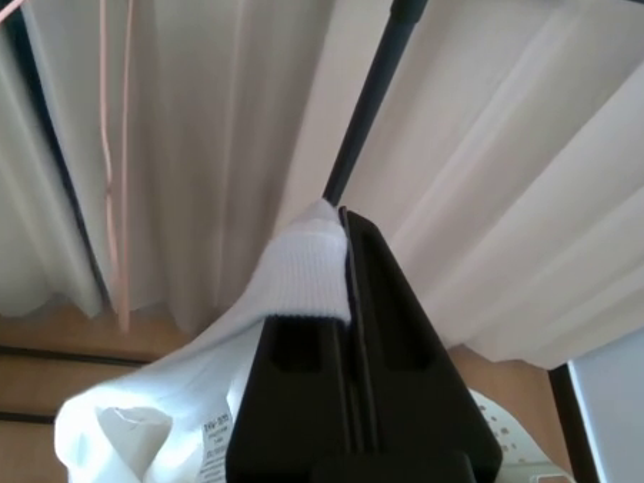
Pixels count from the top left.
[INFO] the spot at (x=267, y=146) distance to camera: 740 millimetres
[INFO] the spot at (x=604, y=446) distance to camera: 1297 millimetres
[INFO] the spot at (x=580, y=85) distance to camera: 619 millimetres
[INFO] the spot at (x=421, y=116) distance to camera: 682 millimetres
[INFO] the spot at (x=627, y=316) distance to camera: 1206 millimetres
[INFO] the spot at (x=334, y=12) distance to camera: 515 millimetres
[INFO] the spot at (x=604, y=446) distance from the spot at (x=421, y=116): 1153 millimetres
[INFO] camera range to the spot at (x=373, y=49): 581 millimetres
